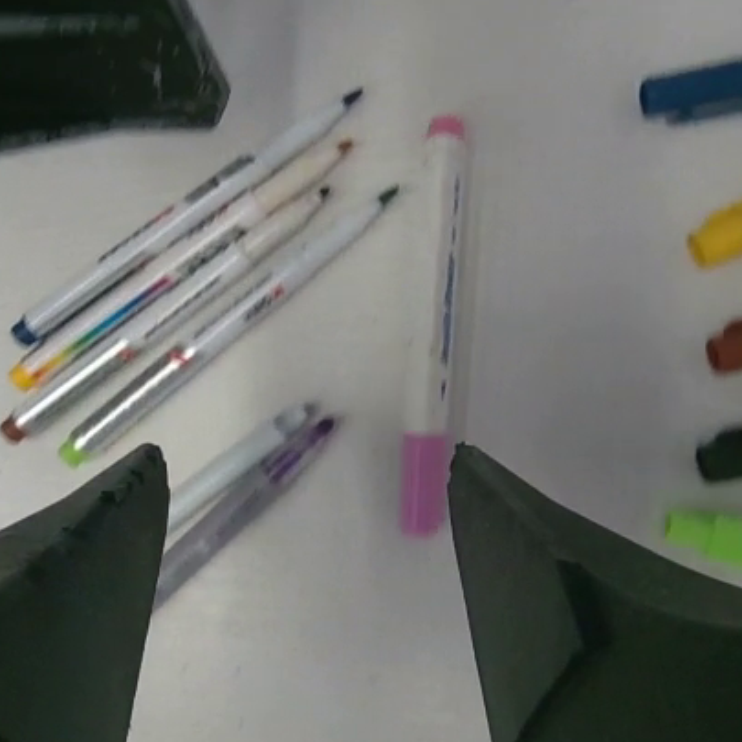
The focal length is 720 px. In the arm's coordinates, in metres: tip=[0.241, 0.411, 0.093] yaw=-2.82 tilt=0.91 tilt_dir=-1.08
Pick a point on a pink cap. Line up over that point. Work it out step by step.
Pink cap: pixel (425, 453)
Spot straight below the gripper: (359, 437)
Error right in the image ≈ 0.020 m
Error up in the image ≈ -0.003 m
Image right, in the arm's axes = (cos(yaw), sin(yaw)) = (cos(-2.82), sin(-2.82)) = (-0.949, -0.316)
Image up, in the arm's axes = (-sin(yaw), cos(yaw)) = (0.316, -0.949)
Move = error right * image right + error up * image up = 0.020 * (-0.949, -0.316) + (-0.003) * (0.316, -0.949) = (-0.020, -0.003) m
New position = tip + move = (0.241, 0.411) + (-0.020, -0.003) = (0.221, 0.408) m
Distance to move = sqrt((-0.020)^2 + (-0.003)^2) = 0.02022 m
Lined up before moving (within 0.02 m)? 0.02022 >= 0.02, so no
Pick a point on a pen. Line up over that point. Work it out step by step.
Pen: pixel (246, 171)
Spot straight below the gripper: (359, 437)
Error right in the image ≈ -0.035 m
Error up in the image ≈ 0.083 m
Image right, in the arm's axes = (cos(yaw), sin(yaw)) = (cos(-2.82), sin(-2.82)) = (-0.949, -0.316)
Image up, in the arm's axes = (-sin(yaw), cos(yaw)) = (0.316, -0.949)
Move = error right * image right + error up * image up = -0.035 * (-0.949, -0.316) + 0.083 * (0.316, -0.949) = (0.059, -0.068) m
New position = tip + move = (0.241, 0.411) + (0.059, -0.068) = (0.300, 0.343) m
Distance to move = sqrt(0.059^2 + (-0.068)^2) = 0.090 m
Lined up before moving (within 0.02 m)? 0.090 >= 0.02, so no
